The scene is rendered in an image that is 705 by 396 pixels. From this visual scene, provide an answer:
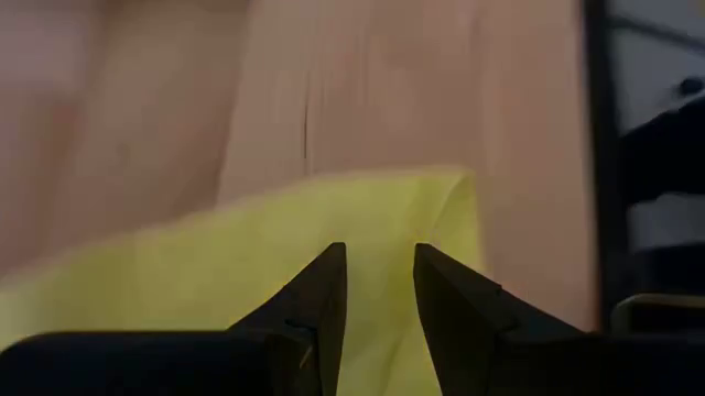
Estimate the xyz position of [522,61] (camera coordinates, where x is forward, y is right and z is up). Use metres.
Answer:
(0.172, 0.081, 0.069)

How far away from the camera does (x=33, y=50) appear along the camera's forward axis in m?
0.125

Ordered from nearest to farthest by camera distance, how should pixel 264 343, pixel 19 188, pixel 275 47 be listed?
pixel 264 343, pixel 19 188, pixel 275 47

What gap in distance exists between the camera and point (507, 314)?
0.065 meters

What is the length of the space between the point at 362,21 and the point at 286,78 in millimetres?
46

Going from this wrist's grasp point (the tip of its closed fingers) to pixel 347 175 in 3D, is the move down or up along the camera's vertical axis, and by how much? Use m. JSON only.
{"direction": "up", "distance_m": 0.029}

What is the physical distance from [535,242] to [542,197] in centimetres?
2.1

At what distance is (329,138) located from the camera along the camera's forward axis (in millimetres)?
142

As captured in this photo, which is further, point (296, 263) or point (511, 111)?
point (511, 111)

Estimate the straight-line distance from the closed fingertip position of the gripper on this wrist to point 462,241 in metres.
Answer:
0.046

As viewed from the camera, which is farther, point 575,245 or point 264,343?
point 575,245

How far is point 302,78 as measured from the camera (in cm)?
14.6

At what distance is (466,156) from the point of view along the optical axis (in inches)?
6.00

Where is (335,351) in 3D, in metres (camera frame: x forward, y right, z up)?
(0.084, -0.005, -0.035)

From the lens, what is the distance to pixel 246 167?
132 mm

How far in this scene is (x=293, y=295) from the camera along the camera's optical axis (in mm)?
72

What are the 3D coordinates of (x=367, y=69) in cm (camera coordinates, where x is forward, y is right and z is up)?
(15.4, 0.5, 5.7)

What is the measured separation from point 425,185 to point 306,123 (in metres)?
0.054

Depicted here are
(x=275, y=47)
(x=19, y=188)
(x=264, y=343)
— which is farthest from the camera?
(x=275, y=47)

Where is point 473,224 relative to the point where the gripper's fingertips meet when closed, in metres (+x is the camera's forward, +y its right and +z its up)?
(0.035, 0.038, 0.010)

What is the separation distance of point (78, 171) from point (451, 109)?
144 millimetres

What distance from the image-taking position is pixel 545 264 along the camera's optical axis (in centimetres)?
14.7

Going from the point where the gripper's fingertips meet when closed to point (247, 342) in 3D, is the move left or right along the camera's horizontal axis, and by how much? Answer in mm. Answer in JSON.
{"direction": "left", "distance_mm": 21}

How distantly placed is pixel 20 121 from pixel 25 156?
1.3cm

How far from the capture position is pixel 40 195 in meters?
0.115

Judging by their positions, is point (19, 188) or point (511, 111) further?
point (511, 111)

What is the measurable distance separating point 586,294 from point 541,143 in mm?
68
